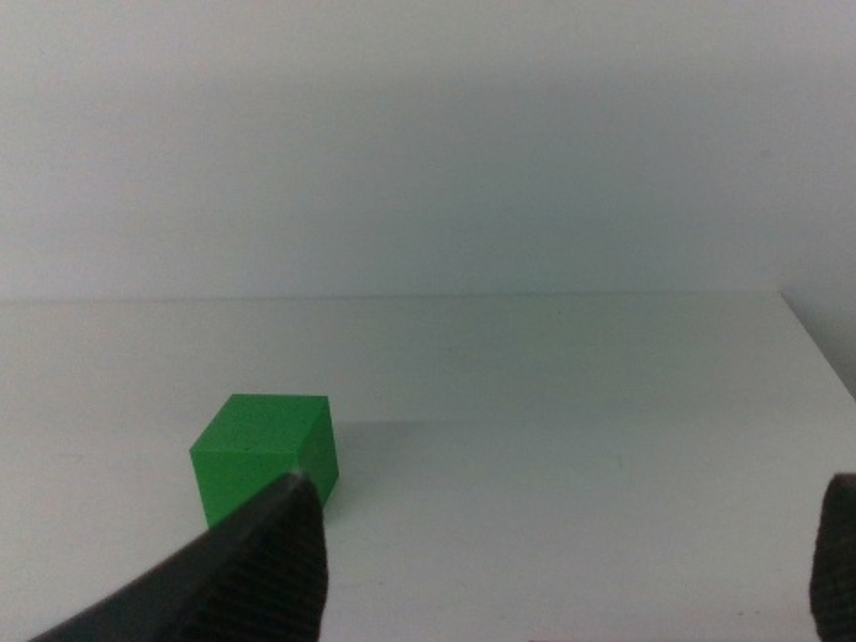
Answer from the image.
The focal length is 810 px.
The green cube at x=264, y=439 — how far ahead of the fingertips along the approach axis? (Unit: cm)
23.7 centimetres
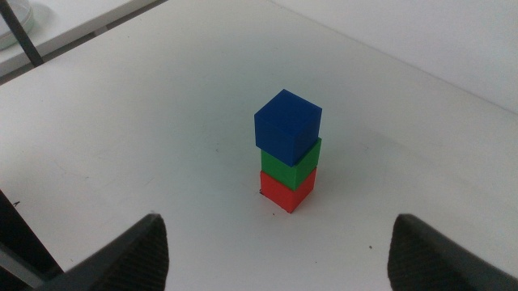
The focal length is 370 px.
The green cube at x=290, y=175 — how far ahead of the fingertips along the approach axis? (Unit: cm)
26.6 centimetres
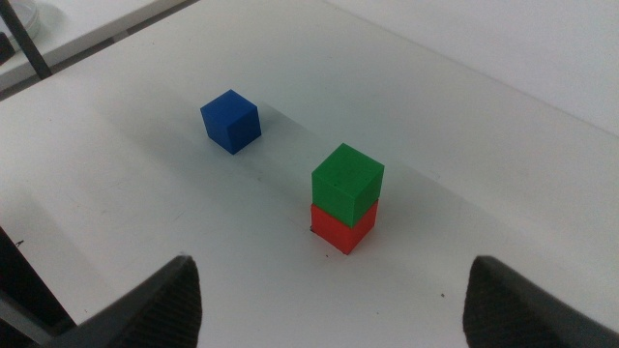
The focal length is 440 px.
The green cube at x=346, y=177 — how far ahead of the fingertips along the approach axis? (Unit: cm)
27.4 centimetres
